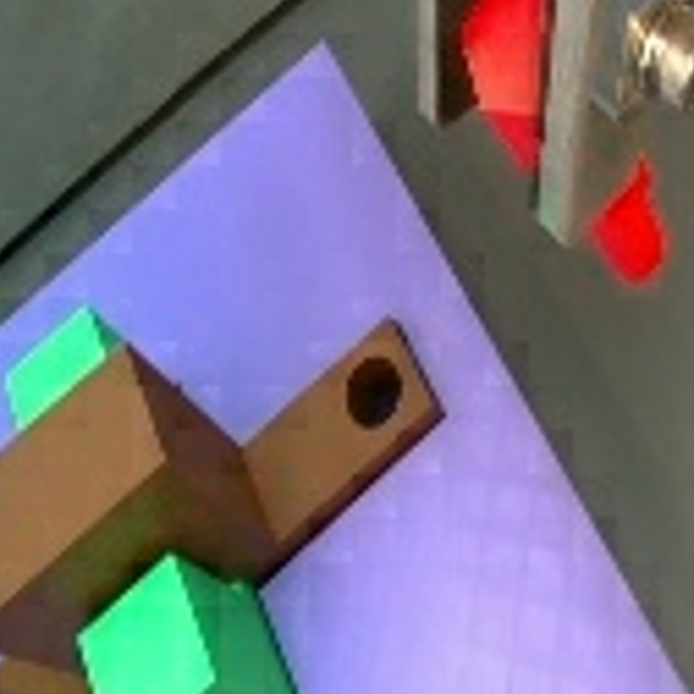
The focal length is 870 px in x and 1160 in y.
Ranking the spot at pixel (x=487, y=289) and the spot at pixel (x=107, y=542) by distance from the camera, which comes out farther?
the spot at pixel (x=487, y=289)
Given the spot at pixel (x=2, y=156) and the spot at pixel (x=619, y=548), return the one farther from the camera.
Looks like the spot at pixel (x=2, y=156).
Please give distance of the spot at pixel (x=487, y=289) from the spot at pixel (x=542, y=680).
5.4 in
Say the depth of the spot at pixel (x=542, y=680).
Depth: 9.9 in.
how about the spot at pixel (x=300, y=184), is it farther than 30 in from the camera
No
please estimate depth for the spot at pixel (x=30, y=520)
Roughly 9.0 in.
